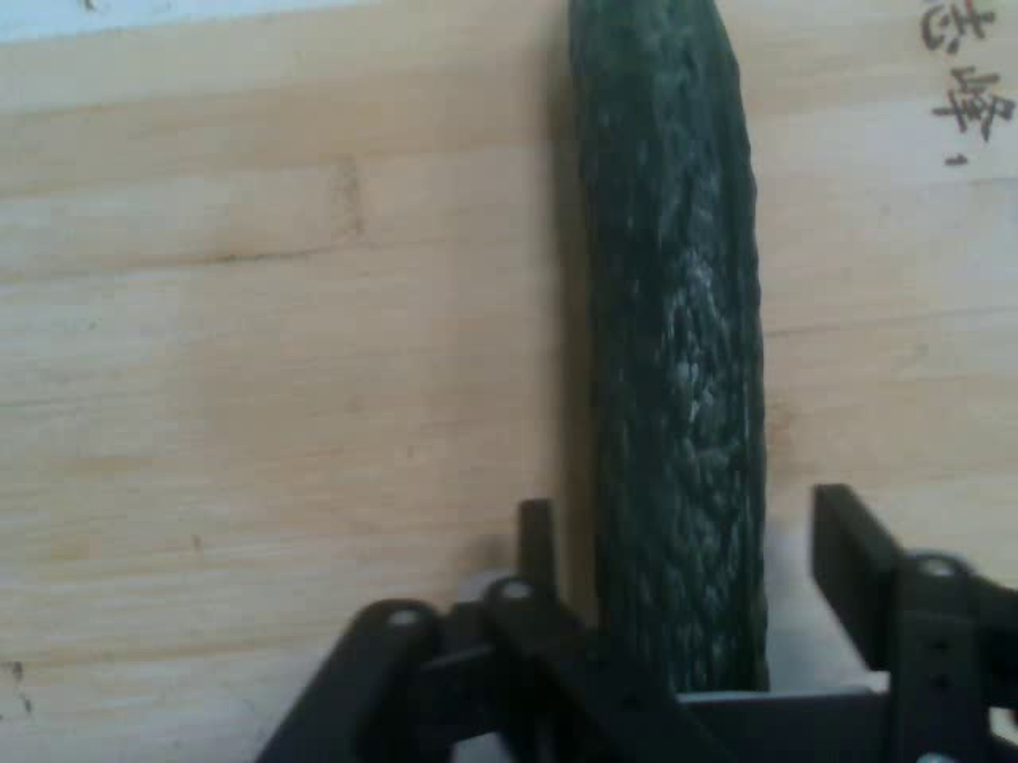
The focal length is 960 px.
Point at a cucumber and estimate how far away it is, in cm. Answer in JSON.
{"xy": [670, 189], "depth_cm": 19.6}
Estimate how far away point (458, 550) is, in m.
0.223
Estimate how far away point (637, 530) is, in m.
0.187
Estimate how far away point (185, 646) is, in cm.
22.0
